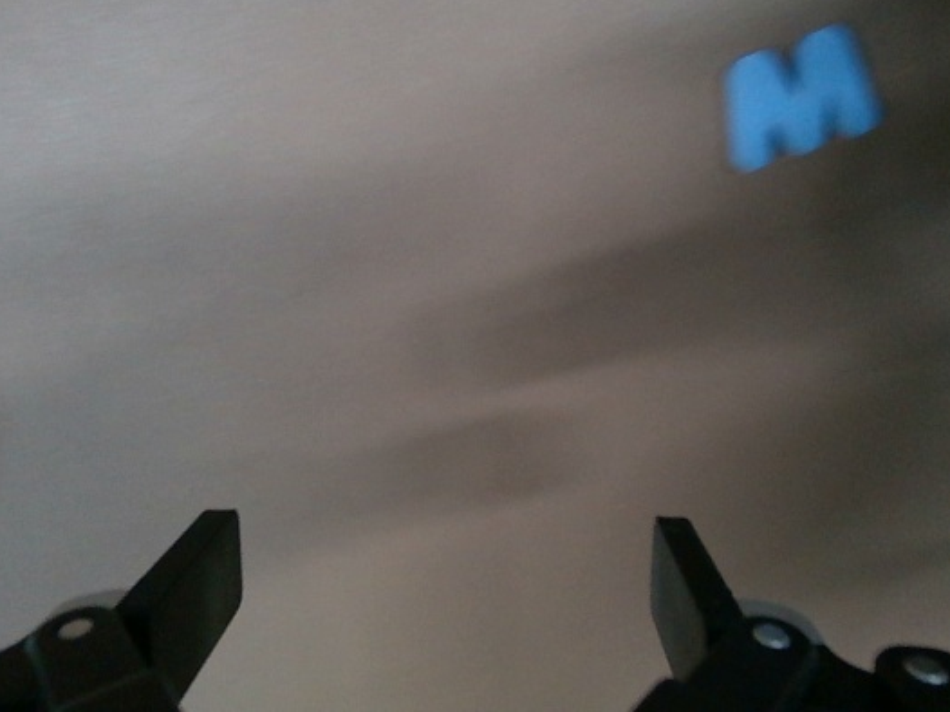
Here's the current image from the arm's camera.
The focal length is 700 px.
Operator: How much length does the blue letter near [784, 107] have?
(A) 2.4 cm (B) 4.2 cm
Robot: B
Operator: I'd like to know the width of the blue letter near [784, 107]. I need it in cm.
Robot: 2.8 cm
Operator: Find the depth of the blue letter near [784, 107].
(A) 43.7 cm (B) 12.8 cm (C) 29.1 cm (D) 19.3 cm
Robot: D
